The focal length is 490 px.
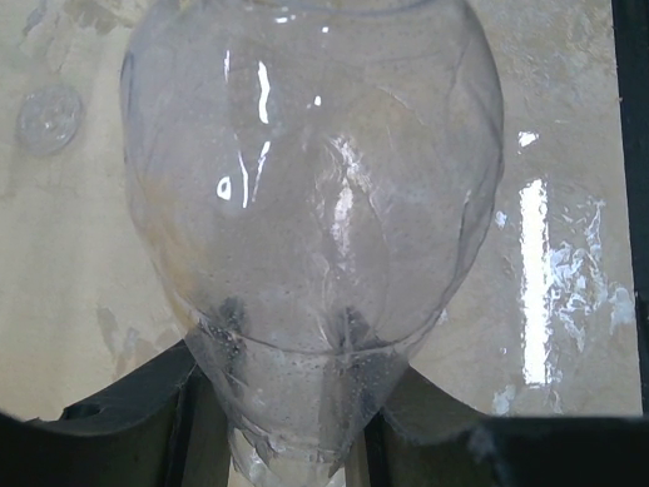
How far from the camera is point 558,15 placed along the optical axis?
0.32 meters

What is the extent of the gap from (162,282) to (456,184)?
20.0cm

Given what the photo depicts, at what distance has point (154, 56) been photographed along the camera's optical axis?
353mm

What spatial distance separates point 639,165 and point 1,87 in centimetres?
40.5

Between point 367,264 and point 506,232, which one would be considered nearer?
point 367,264

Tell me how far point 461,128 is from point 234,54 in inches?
6.36

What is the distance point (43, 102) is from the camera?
0.38m

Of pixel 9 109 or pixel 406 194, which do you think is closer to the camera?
pixel 406 194

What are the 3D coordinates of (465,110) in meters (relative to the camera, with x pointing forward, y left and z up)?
(0.313, -0.090, 0.085)

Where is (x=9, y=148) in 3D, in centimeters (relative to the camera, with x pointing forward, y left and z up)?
(38.0, 25.1, 7.6)

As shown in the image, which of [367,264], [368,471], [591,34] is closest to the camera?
[368,471]

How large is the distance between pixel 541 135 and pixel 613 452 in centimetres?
30.6

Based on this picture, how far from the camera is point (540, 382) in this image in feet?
0.90

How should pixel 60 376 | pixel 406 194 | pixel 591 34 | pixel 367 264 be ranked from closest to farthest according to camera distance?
pixel 367 264
pixel 406 194
pixel 591 34
pixel 60 376

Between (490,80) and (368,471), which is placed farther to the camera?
(490,80)

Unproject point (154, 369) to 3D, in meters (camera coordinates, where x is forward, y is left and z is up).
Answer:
(0.093, 0.033, -0.024)

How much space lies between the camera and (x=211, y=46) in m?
0.34

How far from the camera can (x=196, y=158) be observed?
0.29m

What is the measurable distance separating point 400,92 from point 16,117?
28.8 cm

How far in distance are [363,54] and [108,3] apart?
0.740 feet

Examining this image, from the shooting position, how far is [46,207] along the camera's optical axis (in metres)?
0.36

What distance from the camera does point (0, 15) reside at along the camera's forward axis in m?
0.41

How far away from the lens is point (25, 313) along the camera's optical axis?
34.7 cm
